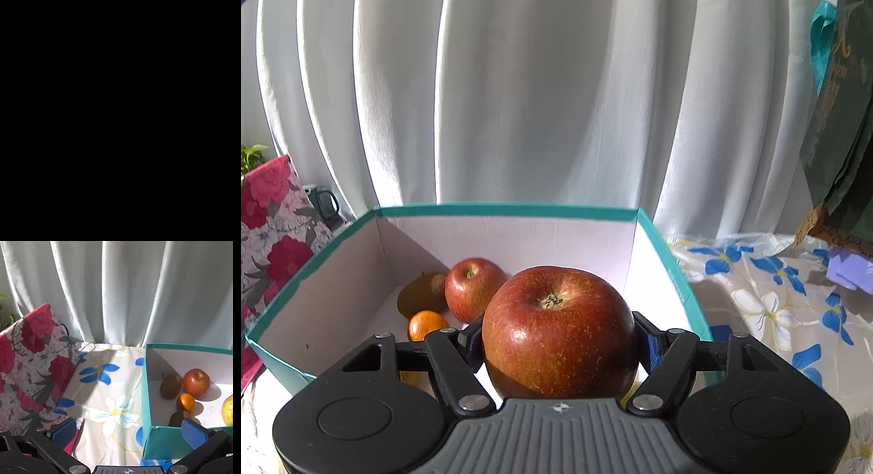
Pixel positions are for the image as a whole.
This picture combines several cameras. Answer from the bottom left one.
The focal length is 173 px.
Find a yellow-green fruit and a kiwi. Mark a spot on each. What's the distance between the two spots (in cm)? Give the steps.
Yellow-green fruit: at (230, 412), depth ~ 30.1 cm
Kiwi: at (170, 386), depth ~ 36.9 cm
Gap across the image ~ 12.7 cm
Depth gap = 36.9 - 30.1 = 6.8 cm
Distance = sqrt(gap across the image**2 + depth gap**2) = sqrt(12.7**2 + 6.8**2) = 14.4 cm
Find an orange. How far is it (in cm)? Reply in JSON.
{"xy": [185, 403], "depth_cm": 32.8}
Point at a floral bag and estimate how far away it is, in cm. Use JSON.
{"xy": [4, 373], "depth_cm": 26.2}
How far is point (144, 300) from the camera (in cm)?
43.6
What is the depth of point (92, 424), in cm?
33.0
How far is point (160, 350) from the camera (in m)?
0.365
